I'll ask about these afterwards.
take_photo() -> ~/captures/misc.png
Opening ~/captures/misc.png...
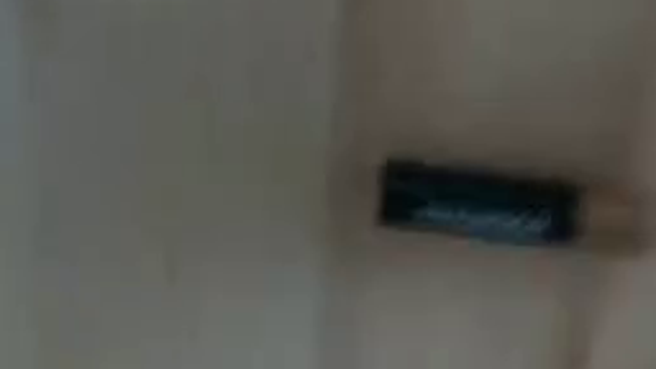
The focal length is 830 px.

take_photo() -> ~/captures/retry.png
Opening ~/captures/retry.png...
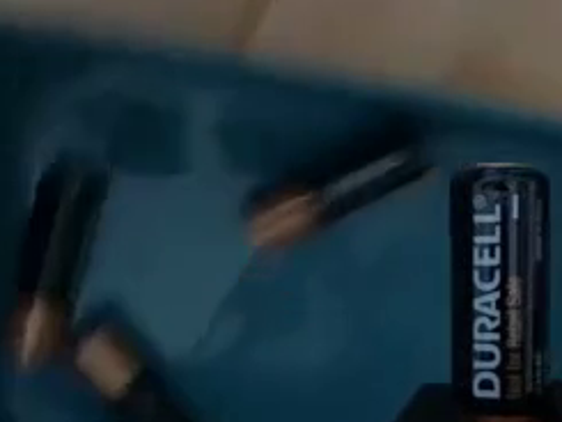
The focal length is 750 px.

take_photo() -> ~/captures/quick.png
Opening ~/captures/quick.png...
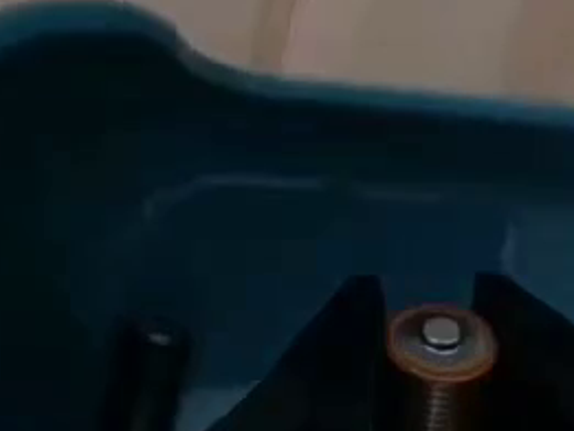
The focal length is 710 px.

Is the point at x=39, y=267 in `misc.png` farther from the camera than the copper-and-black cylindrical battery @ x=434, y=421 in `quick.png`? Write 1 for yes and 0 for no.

1

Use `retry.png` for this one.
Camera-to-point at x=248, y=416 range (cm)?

Roughly 21.8 centimeters.

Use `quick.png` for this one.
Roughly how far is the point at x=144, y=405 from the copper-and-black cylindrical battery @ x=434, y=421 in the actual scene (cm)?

Roughly 8.0 centimeters.

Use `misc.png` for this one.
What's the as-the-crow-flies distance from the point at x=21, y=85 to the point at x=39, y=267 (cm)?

Roughly 2.9 centimeters.

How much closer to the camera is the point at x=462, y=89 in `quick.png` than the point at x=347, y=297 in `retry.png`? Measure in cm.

6.3 centimeters.

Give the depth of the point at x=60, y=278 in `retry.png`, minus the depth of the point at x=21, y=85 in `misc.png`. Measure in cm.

7.5 centimeters.

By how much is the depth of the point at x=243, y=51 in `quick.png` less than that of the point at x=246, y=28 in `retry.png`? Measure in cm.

4.8 centimeters.

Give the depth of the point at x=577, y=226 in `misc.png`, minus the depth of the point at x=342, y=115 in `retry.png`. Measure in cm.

-7.2 centimeters.

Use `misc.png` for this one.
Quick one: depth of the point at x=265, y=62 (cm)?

Roughly 12.7 centimeters.

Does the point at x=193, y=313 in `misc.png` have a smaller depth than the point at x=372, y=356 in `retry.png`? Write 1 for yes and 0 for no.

1

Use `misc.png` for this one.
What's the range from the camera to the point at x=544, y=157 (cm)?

Roughly 12.7 centimeters.

